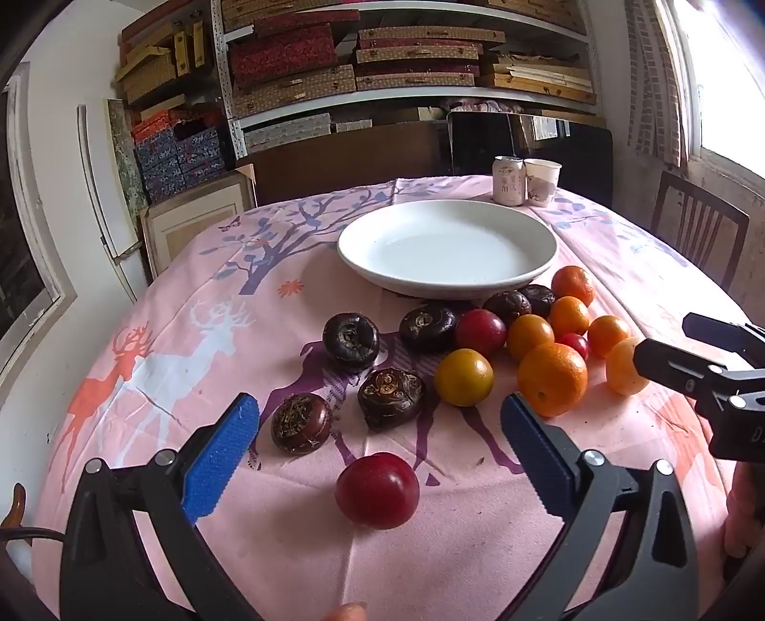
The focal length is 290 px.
**Question:** Which is closer to where the photo was taken from, the drink can @ x=508, y=180 or the yellow fruit @ x=464, y=377?
**Answer:** the yellow fruit

**Question:** Which is closer to where the photo was taken from, the paper cup @ x=541, y=181 or the red plum @ x=377, y=490?
**Answer:** the red plum

**Question:** Can you estimate how wide the yellow fruit @ x=464, y=377 actually is in m? A rough figure will do.
**Answer:** 0.04 m

**Question:** Estimate the distance from the camera to the white plate @ x=447, y=249. (in m) A rough figure will do.
**Answer:** 0.35 m

**Question:** What's the length of the vector from the drink can @ x=508, y=180 to the paper cup @ x=541, y=181 in m? A rough figure will do.
**Answer:** 0.07 m

